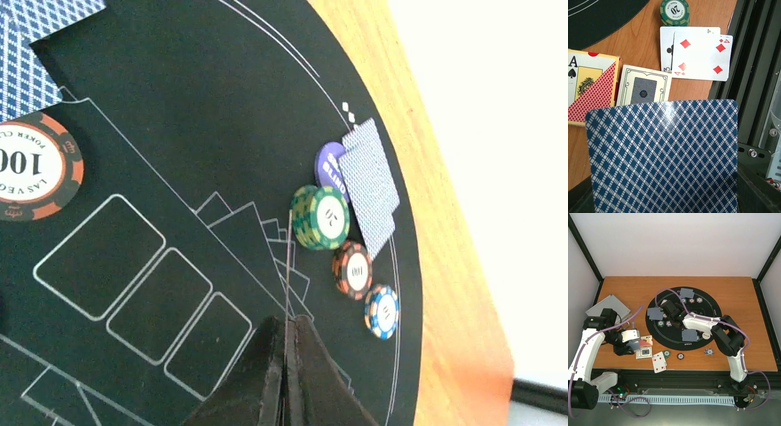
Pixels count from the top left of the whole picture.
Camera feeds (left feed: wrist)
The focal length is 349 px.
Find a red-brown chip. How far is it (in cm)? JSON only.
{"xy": [353, 270], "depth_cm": 25.6}
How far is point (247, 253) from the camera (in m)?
0.201
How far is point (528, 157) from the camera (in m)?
0.370
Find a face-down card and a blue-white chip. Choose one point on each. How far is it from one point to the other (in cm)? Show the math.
Face-down card: at (371, 182), depth ≈ 29.5 cm
Blue-white chip: at (382, 311), depth ≈ 28.1 cm
Offset across the image ≈ 10.6 cm
Depth offset = 29.5 - 28.1 = 1.4 cm
Straight-line distance = sqrt(offset across the image^2 + depth offset^2) = sqrt(10.6^2 + 1.4^2) = 10.7 cm
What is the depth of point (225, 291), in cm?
18.8
